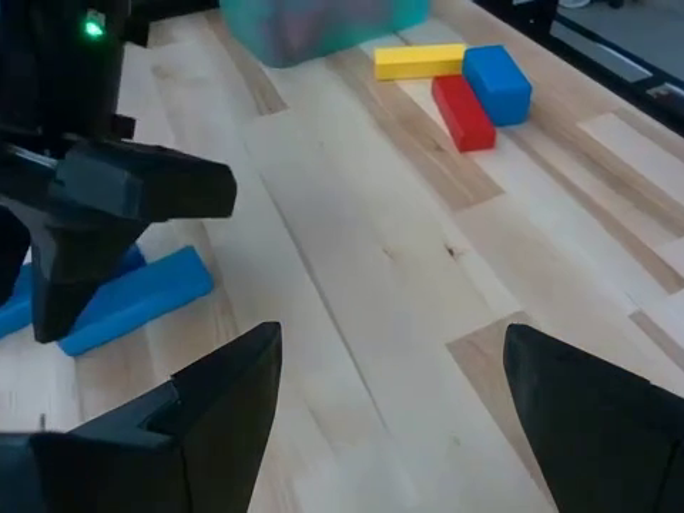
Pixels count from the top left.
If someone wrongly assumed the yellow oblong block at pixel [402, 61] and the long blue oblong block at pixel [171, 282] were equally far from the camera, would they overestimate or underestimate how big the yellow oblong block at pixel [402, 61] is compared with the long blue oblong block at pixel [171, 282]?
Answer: underestimate
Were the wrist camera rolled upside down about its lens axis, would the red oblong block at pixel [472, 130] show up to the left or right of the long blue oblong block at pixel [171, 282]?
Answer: left
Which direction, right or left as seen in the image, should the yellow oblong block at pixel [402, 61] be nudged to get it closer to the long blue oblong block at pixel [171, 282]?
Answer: left
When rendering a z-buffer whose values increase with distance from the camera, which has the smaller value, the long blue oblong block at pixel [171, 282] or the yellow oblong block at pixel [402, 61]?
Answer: the long blue oblong block
